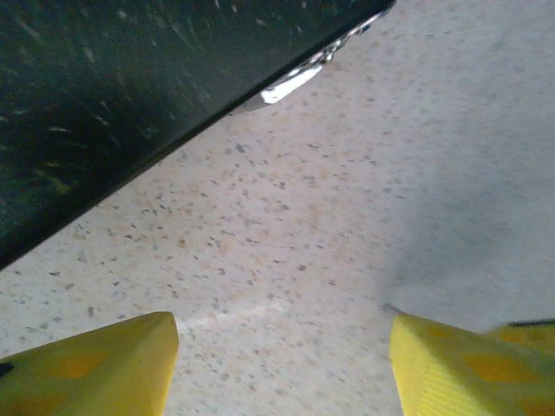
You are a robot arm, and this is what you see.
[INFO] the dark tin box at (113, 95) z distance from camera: 2 inches.
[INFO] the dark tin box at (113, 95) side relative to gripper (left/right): Left.
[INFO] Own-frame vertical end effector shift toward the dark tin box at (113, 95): Up.
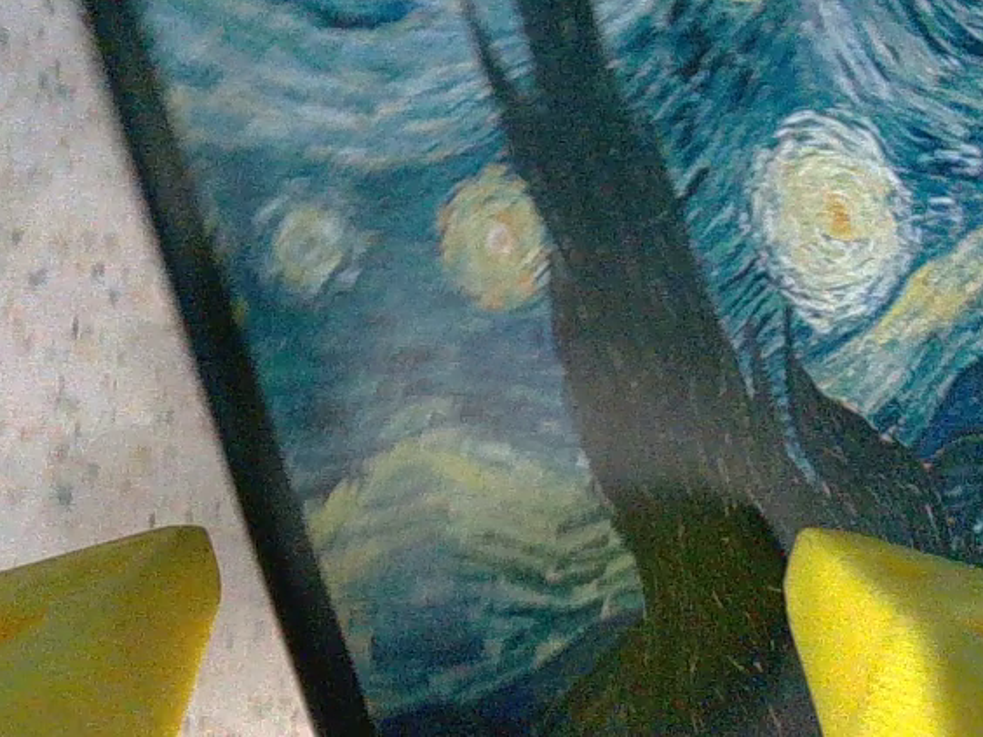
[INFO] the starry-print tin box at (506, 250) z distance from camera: 7 inches.
